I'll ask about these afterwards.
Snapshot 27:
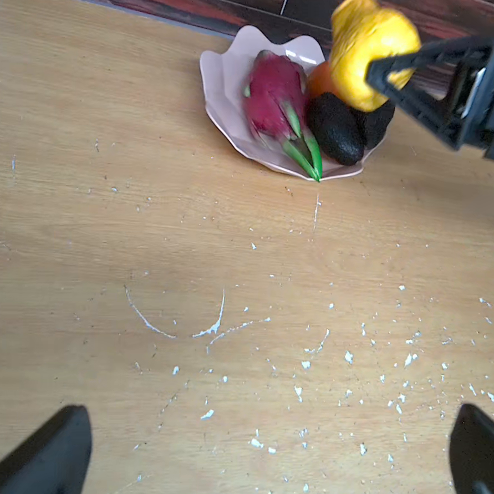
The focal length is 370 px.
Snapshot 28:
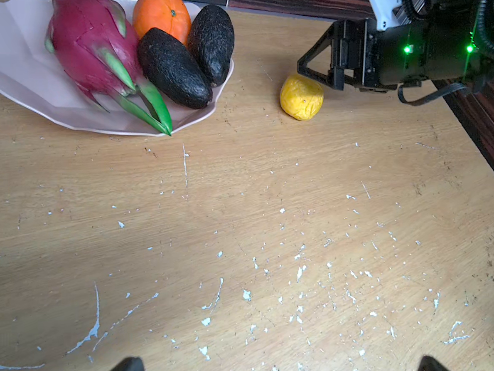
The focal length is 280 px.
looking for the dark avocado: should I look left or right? Left.
